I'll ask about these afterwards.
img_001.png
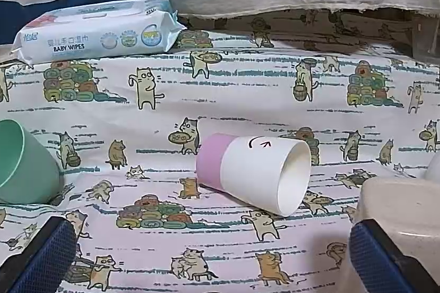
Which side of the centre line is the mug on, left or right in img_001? left
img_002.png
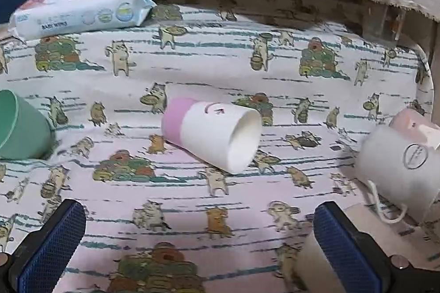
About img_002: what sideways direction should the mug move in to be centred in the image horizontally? left
